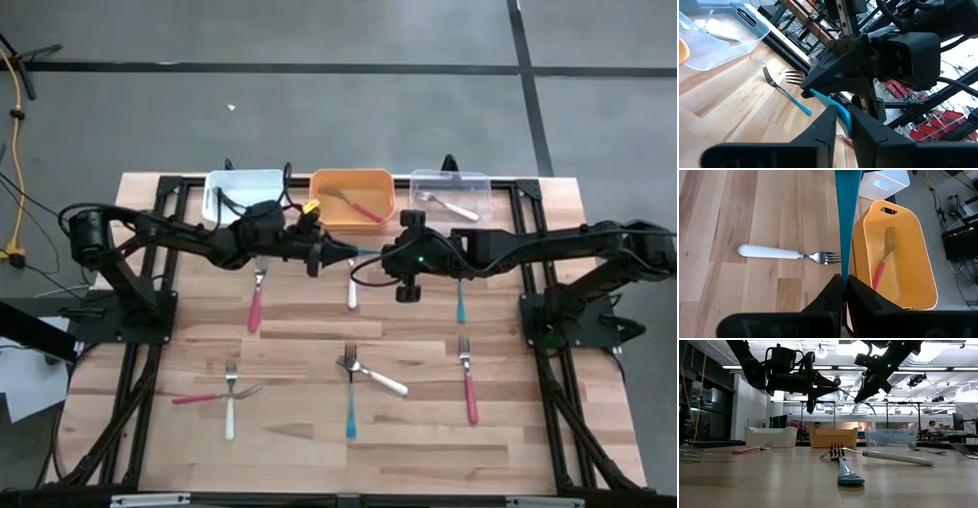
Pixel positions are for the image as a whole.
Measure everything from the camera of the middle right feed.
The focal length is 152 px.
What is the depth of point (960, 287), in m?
2.270
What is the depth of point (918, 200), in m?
2.419
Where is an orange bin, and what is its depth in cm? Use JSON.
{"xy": [921, 254], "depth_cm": 31.6}
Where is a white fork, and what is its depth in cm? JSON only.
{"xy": [772, 254], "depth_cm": 23.0}
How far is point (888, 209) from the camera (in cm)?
32.9
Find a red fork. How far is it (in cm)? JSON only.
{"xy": [881, 273], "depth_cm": 31.7}
